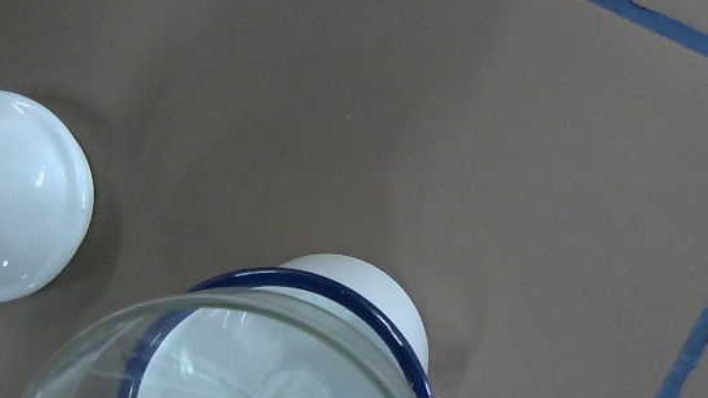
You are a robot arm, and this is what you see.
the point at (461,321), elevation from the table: 0 mm
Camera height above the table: 298 mm
